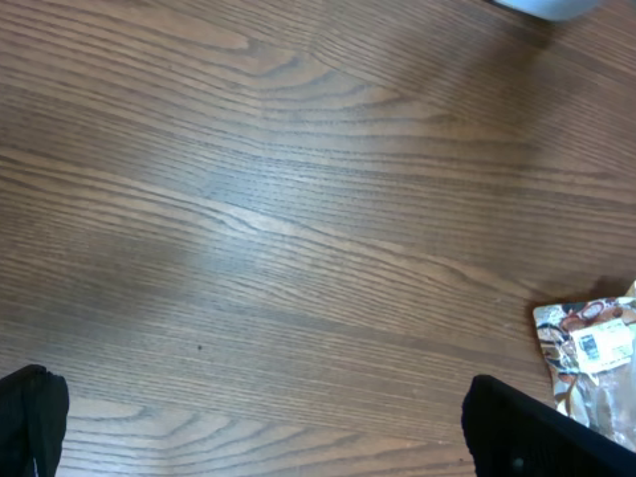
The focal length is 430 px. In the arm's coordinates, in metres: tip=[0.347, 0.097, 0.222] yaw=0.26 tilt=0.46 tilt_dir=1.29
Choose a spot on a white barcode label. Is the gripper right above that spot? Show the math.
White barcode label: pixel (600, 339)
Where the gripper would land: (183, 263)
Offset right in the image ≈ 0.362 m
Offset up in the image ≈ -0.072 m
Image right, in the arm's axes = (cos(yaw), sin(yaw)) = (cos(0.26), sin(0.26)) = (0.966, 0.257)
Image up, in the arm's axes = (-sin(yaw), cos(yaw)) = (-0.257, 0.966)
Move = offset right · image right + offset up · image up = 0.362 · (0.966, 0.257) + (-0.072) · (-0.257, 0.966) = (0.368, 0.023) m
Target = tip + move = (0.347, 0.097) + (0.368, 0.023) = (0.715, 0.120) m
Length of the move = √(0.368² + 0.023²) = 0.369 m
Lined up (within 0.02 m)? 0.369 ≥ 0.02, so no
